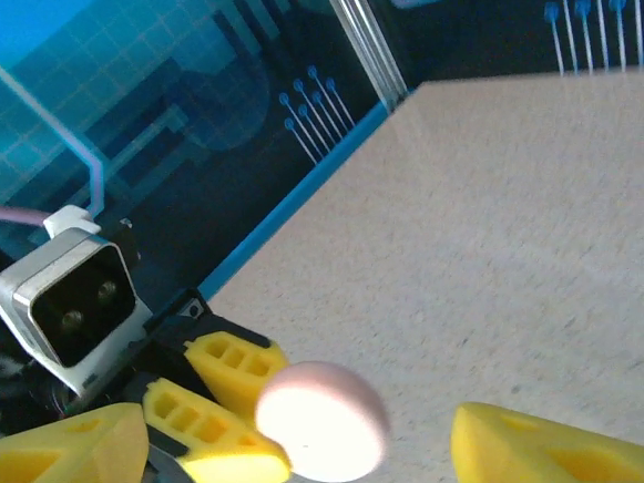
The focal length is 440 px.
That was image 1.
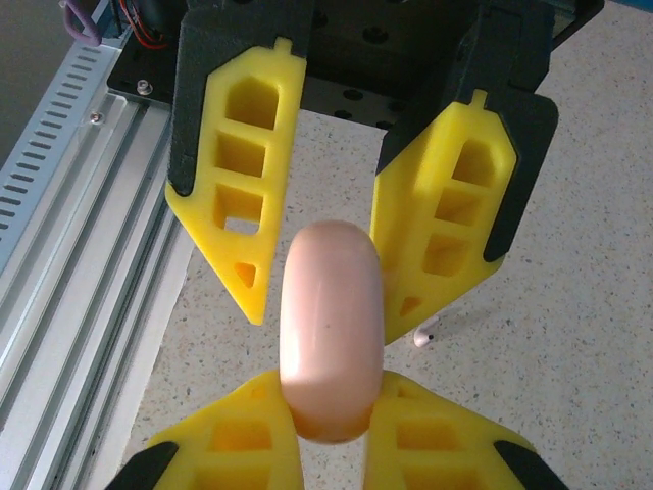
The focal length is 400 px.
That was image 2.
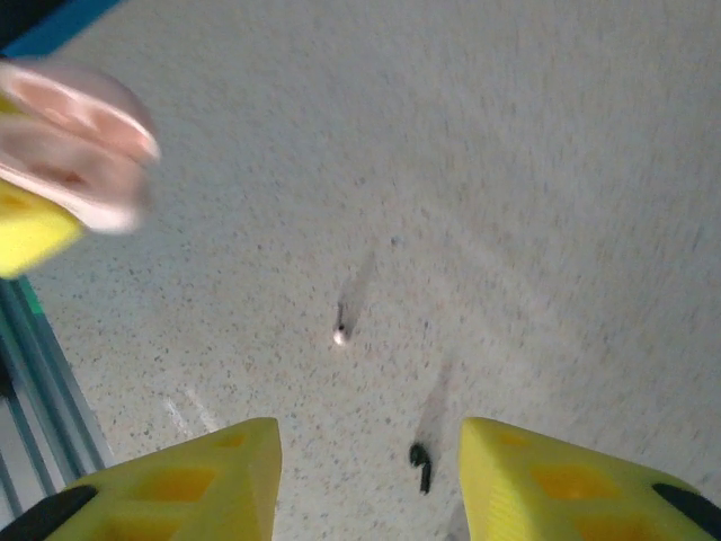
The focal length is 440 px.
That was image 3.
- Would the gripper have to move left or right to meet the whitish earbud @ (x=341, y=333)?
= left
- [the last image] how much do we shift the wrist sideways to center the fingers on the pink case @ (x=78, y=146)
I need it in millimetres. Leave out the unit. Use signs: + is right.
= -92
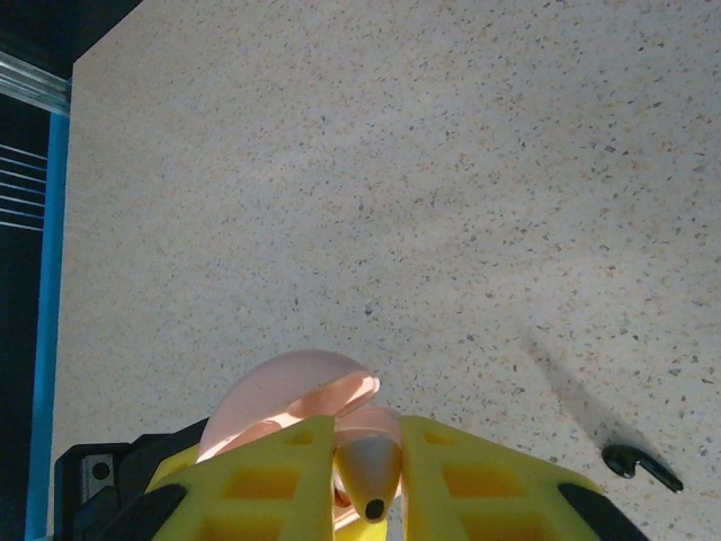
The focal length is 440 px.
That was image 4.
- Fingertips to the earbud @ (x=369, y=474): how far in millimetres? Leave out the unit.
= 14
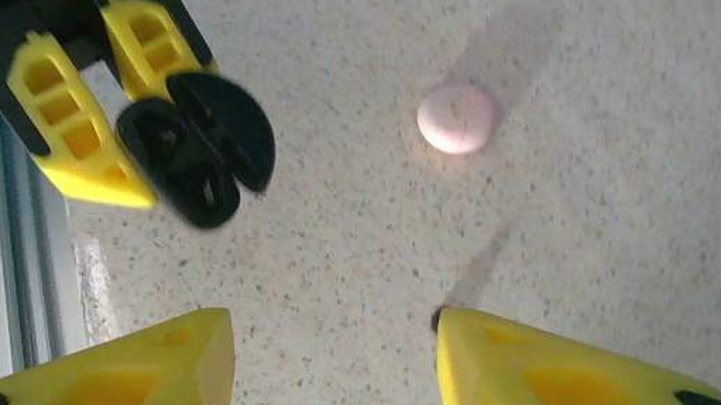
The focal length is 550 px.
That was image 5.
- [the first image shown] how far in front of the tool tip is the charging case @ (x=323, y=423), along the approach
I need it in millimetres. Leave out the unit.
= 40
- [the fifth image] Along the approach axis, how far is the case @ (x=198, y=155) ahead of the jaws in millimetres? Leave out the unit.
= 84
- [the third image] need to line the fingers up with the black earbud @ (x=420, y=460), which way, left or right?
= right
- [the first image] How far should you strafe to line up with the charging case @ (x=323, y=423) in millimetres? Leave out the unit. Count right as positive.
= 9
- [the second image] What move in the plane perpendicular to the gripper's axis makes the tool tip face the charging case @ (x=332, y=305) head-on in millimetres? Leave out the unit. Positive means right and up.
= [-1, 30]
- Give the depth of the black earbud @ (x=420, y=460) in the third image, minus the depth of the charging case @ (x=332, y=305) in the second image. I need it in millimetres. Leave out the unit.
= 226
